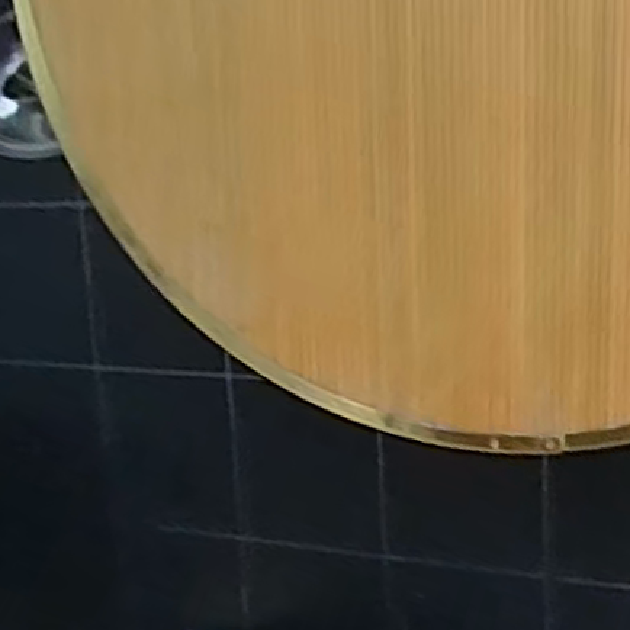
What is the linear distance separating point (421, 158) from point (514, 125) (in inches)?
1.78

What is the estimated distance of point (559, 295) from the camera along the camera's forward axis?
1.597 feet

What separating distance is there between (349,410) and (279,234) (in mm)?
91

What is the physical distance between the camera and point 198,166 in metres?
0.523

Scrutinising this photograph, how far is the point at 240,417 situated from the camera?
74.3 centimetres

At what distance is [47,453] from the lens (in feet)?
2.724

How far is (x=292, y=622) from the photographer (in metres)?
0.801

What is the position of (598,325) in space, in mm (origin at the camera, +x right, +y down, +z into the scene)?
(129, 5, 483)

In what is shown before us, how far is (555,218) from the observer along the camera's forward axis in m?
0.479

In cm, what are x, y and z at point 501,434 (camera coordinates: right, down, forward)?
(8.9, 5.7, 50.8)

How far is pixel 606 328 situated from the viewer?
482 mm

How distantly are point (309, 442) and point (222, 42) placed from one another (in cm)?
29.2

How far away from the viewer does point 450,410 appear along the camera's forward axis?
1.686 feet

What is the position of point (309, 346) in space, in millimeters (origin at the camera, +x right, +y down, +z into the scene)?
(-1, 15, 528)

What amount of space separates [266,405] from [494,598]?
0.196 metres

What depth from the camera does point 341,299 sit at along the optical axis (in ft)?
1.702

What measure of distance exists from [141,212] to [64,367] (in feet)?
0.986
